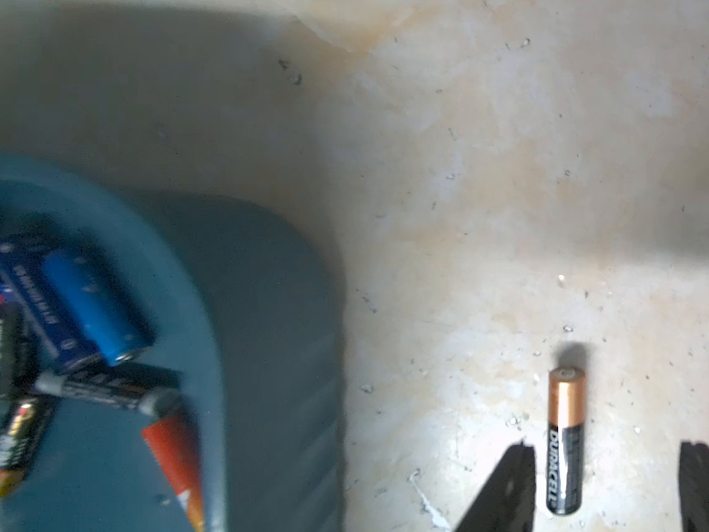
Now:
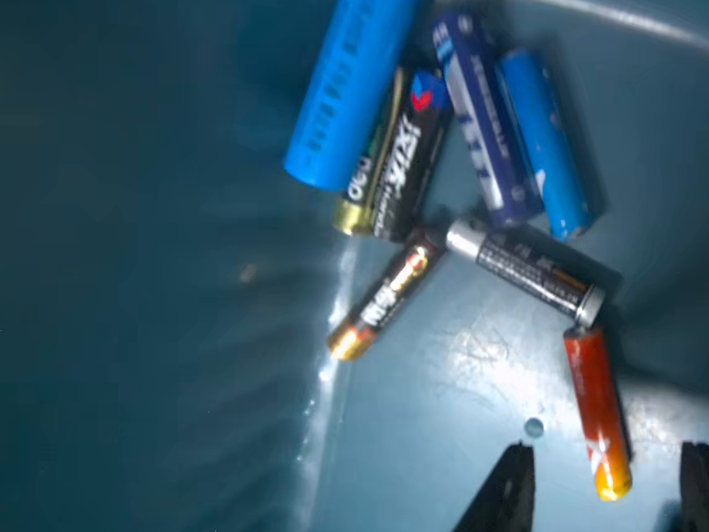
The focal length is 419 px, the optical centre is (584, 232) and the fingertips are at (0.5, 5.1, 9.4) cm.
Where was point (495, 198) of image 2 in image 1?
[52, 351]
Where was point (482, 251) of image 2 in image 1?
[63, 388]
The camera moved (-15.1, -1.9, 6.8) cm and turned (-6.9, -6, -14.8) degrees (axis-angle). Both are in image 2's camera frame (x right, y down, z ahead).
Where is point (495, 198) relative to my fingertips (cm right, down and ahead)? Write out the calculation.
In image 1: (52, 351)
Lens distortion: small
With the camera's turn undone = (52, 351) rotated by (6.9, 6, 14.8) degrees = (152, 172)
Shift in x = 152 - 495 = -343 px
Pixels from centre = 152 - 584 = -432 px
Depth = (focal length * move right - pixels from centre * move ahead) / shift = (419 * (-15.1) - (-432) * 6.8) / (-343) = (-6326.9 - (-2937.6)) / (-343) = -3389.3 / (-343) = 9.9 cm
Right of the camera = (x - centre x) * depth / focal length = (495 - 584) * 9.9 / 419 = -2.1 cm
Down from the camera = (y - centre y) * depth / focal length = (198 - 232) * 9.9 / 419 = -0.8 cm
Offset = (right, down, depth) - fingertips = (-2.1, -0.8, 9.9) - (0.5, 5.1, 9.4) = (-2.6, -5.9, 0.5) cm
Between the fingers? no
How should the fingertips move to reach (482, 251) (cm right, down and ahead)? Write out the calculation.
In image 1: (63, 388)
Lens distortion: small
With the camera's turn undone = (63, 388) rotated by (6.9, 6, 14.8) degrees = (156, 206)
Shift in x = 156 - 482 = -326 px
Pixels from centre = 156 - 584 = -428 px
Depth = (focal length * move right - pixels from centre * move ahead) / shift = (419 * (-15.1) - (-428) * 6.8) / (-326) = (-6326.9 - (-2910.4)) / (-326) = -3416.5 / (-326) = 10.5 cm
Right of the camera = (x - centre x) * depth / focal length = (482 - 584) * 10.5 / 419 = -2.6 cm
Down from the camera = (y - centre y) * depth / focal length = (251 - 232) * 10.5 / 419 = 0.5 cm
Offset = (right, down, depth) - fingertips = (-2.6, 0.5, 10.5) - (0.5, 5.1, 9.4) = (-3.1, -4.6, 1.1) cm
Between the fingers? no
